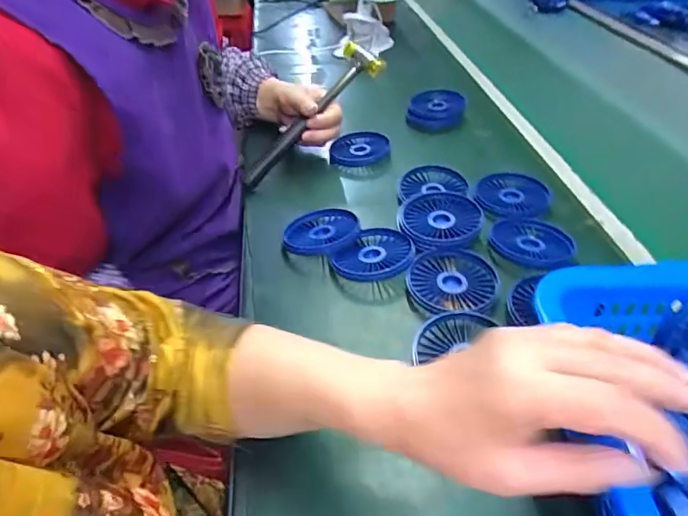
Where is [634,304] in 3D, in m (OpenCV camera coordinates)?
(0.203, 0.033, 0.327)

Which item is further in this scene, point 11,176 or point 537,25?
point 537,25

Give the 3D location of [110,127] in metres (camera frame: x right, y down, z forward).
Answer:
(-0.215, -0.120, 0.430)

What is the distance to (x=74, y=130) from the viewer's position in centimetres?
40.7

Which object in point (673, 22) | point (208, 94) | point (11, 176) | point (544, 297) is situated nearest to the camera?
point (544, 297)

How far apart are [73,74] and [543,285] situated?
39.9 centimetres

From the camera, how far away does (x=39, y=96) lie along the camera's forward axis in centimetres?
37.3

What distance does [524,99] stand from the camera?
138.1 centimetres

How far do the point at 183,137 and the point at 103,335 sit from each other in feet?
1.050

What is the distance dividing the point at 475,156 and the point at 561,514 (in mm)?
559

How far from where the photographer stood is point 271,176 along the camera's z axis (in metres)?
0.627

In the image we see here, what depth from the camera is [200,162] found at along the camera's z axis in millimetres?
556

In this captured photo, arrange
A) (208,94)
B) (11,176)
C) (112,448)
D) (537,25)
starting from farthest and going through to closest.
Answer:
(537,25), (208,94), (11,176), (112,448)

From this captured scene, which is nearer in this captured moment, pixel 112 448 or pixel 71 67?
pixel 112 448

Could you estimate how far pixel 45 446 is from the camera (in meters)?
0.197

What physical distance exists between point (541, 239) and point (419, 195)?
0.468 feet

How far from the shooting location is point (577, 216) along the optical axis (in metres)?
0.548

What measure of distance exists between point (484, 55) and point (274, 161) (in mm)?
940

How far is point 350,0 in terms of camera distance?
3.284ft

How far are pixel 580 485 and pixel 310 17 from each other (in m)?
1.120

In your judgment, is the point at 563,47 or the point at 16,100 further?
the point at 563,47

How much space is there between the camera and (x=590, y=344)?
220 mm

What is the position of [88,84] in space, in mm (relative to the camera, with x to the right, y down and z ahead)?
(-214, -146, 392)
